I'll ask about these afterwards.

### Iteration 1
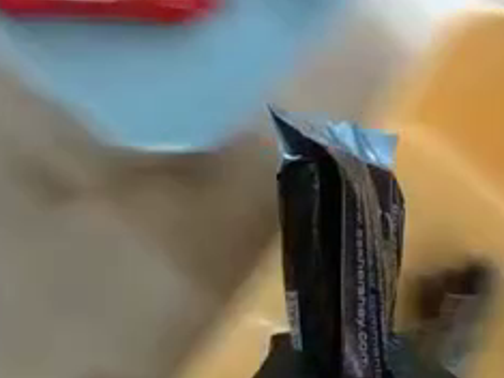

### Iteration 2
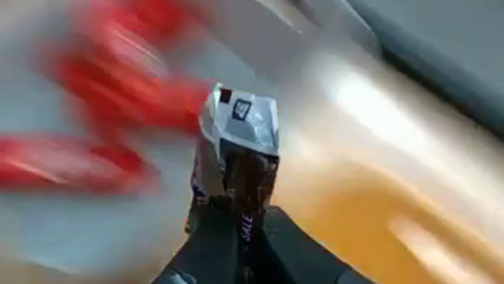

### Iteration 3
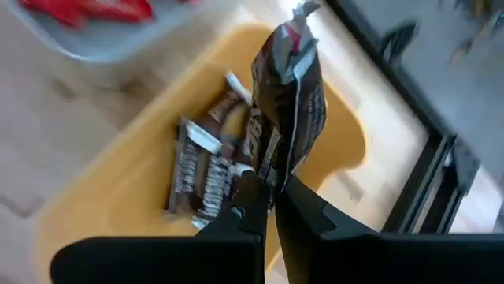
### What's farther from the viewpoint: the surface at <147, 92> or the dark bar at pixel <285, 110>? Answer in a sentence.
The surface at <147, 92> is farther.

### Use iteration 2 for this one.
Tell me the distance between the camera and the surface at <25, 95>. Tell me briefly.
About 10.3 inches.

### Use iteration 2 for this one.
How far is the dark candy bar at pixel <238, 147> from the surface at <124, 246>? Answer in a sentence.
They're about 6.2 inches apart.

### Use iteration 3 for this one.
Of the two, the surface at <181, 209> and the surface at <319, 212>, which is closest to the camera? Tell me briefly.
Going with the surface at <319, 212>.

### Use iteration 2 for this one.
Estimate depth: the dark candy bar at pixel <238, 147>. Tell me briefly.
Approximately 3.8 inches.

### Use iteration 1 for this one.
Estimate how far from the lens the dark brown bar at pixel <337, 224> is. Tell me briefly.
About 3.8 inches.

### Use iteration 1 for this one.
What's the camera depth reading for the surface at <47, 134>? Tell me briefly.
Close to 10.1 inches.

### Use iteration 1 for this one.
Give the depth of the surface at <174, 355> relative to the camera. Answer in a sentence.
Its depth is about 10.0 inches.

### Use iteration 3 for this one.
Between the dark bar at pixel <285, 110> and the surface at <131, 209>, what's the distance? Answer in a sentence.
That's roughly 7.1 inches.

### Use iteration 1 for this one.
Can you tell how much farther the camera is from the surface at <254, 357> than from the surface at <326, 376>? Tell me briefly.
6.7 inches.

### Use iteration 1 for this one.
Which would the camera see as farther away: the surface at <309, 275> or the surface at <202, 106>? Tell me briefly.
The surface at <202, 106>, I'd say.

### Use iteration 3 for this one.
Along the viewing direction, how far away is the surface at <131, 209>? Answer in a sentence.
I'd say 8.1 inches.

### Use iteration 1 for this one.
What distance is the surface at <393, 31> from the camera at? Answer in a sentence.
It's about 11.7 inches away.

